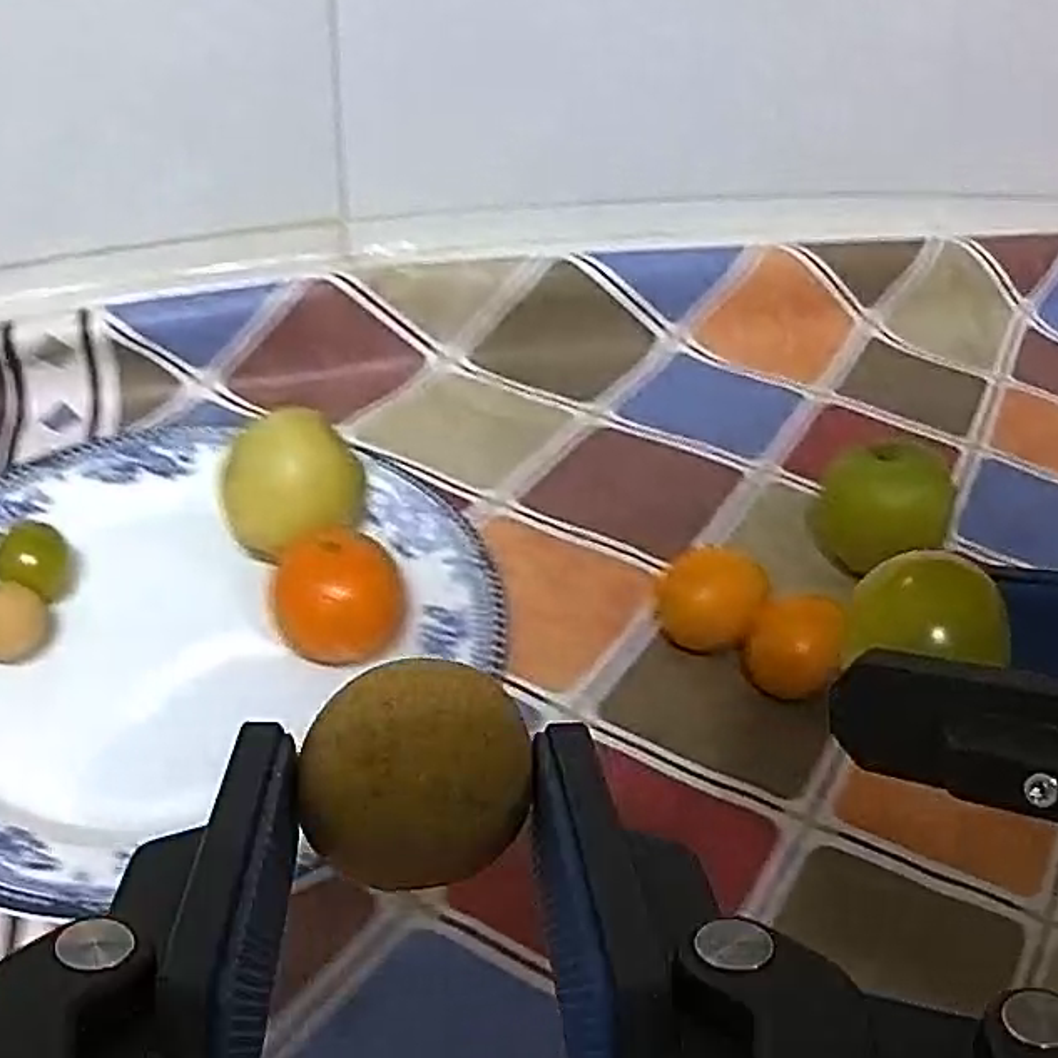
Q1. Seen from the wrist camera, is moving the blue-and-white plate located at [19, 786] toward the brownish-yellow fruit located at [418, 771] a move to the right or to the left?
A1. right

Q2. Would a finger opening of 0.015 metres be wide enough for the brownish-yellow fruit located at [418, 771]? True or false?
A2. false

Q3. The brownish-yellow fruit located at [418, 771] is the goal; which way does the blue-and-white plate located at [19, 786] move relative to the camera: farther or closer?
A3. closer

